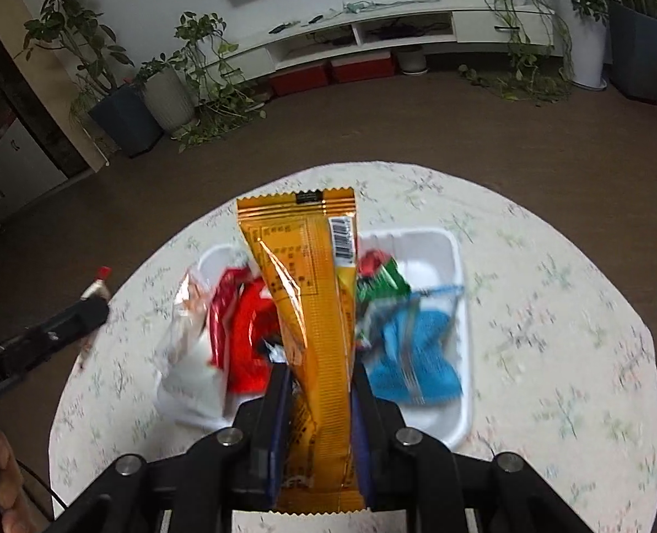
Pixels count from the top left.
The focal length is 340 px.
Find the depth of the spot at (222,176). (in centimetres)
153.1 cm
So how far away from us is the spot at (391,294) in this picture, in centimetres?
24.3 cm
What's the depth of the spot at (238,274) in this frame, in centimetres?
29.3 cm
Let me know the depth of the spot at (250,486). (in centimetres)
5.9 cm
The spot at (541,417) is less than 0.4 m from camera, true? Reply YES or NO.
YES
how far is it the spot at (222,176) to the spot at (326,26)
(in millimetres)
933 mm
